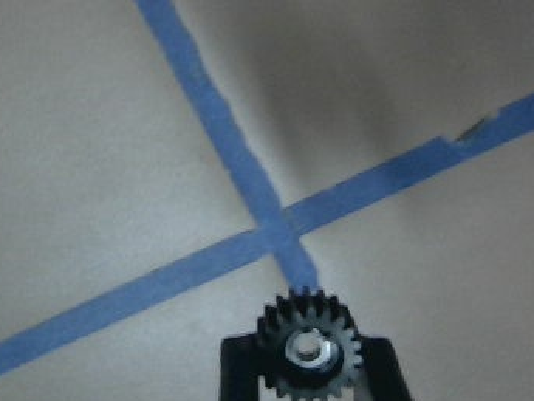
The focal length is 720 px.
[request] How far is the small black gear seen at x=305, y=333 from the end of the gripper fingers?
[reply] Approximately 0.020 m
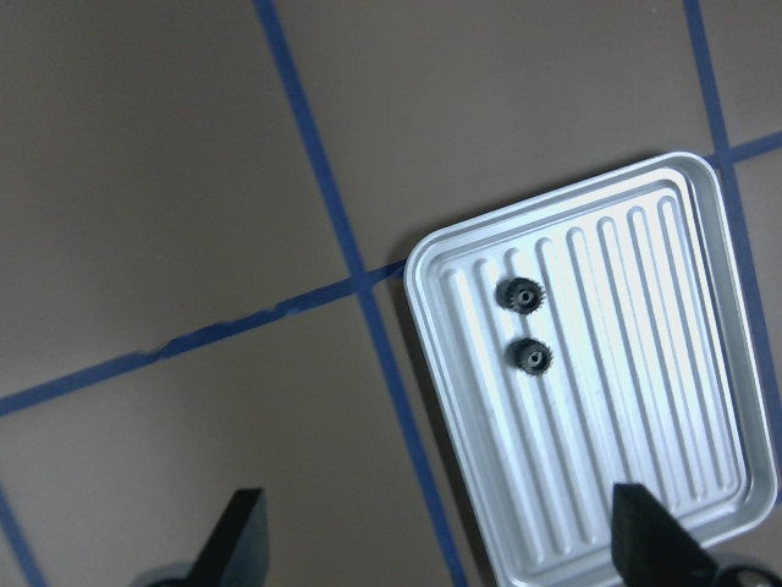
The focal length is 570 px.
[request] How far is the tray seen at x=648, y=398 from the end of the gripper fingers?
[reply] Approximately 0.246 m
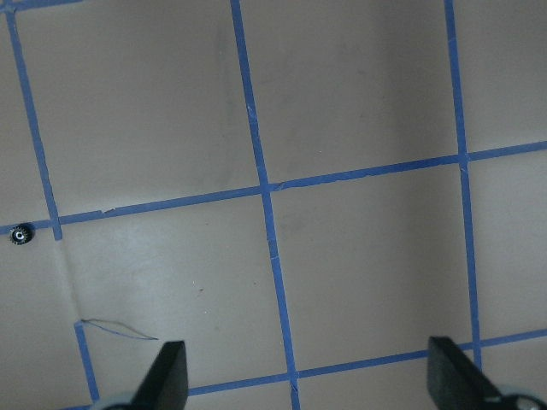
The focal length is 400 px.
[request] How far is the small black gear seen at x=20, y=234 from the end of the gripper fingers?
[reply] Approximately 0.422 m
